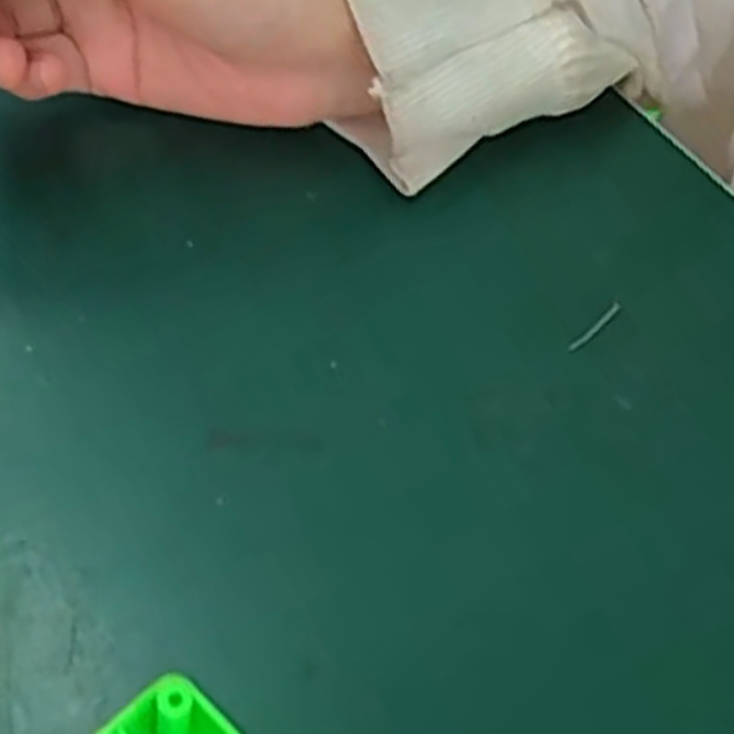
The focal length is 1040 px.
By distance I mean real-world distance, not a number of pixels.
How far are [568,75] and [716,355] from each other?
8.4 centimetres

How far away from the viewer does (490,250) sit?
10.87 inches

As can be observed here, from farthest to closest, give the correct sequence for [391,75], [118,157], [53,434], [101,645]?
[118,157], [391,75], [53,434], [101,645]

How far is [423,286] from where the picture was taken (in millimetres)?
267

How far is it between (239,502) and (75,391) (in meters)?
0.047

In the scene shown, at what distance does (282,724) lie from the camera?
0.707ft

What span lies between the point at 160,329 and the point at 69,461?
1.65 inches

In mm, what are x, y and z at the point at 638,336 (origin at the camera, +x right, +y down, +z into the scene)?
(65, -8, 264)

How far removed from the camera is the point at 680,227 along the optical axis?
286 millimetres

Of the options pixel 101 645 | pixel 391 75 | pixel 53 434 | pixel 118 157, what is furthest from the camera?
pixel 118 157

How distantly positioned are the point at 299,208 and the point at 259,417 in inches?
2.65

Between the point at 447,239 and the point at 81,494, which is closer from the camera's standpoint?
the point at 81,494

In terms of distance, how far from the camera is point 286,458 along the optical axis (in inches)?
9.31

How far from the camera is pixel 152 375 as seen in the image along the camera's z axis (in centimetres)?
24.5

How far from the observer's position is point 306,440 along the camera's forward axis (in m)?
0.240

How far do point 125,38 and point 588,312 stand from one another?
0.462 feet

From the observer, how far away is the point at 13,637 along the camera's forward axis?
206 millimetres

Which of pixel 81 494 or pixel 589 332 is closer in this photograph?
pixel 81 494

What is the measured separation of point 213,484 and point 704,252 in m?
0.141

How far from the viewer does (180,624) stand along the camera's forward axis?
0.703 feet

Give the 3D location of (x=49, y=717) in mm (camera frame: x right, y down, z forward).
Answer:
(-60, 65, 198)

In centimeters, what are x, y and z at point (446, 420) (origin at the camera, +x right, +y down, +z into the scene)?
(1.7, 1.2, 24.6)
